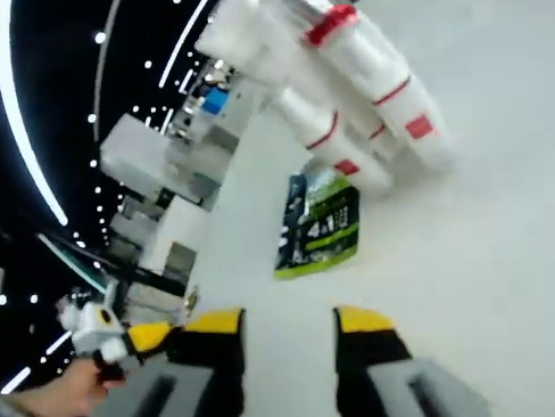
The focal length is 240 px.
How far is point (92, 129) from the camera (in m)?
2.919
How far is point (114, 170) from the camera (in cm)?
363.8
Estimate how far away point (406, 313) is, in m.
0.125
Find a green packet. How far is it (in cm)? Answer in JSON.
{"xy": [319, 236], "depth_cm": 22.8}
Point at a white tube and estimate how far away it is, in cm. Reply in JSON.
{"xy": [316, 125], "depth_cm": 13.8}
